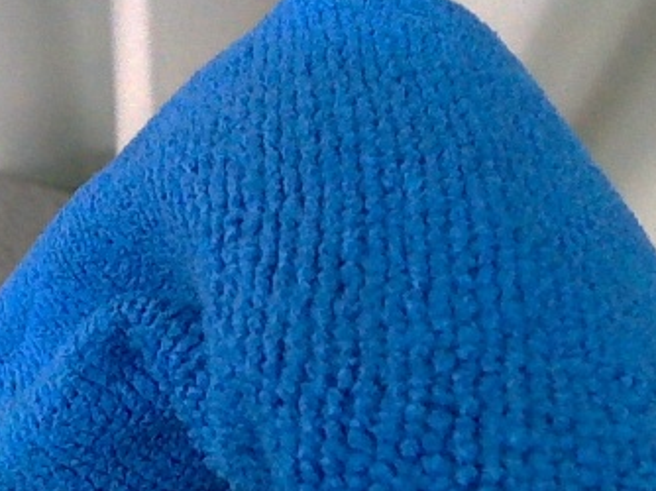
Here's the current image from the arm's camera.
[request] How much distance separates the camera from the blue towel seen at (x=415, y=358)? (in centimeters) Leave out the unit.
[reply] 6.4
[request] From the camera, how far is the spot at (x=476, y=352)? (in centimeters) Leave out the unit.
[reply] 6.4
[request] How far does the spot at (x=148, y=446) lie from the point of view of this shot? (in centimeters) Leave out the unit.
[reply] 8.7
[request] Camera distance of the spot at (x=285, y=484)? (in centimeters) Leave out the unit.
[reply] 6.2
